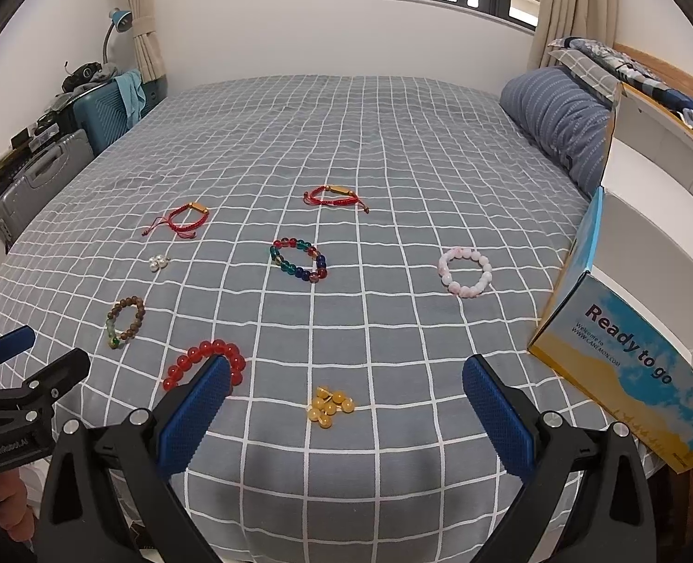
Query: Could you tell me how far apart the surface at (217, 190) and the surface at (395, 280) really are? Answer in inches. Roughly is fine.
Result: 13
Query: Relative to the surface at (217, 190), how far back does the surface at (469, 63) sit? Answer in inches. Roughly is fine.
Result: 17
Query: What is the distance between the surface at (389, 488) and the surface at (521, 393), measured point to point? Answer in inches. Roughly is fine.
Result: 5
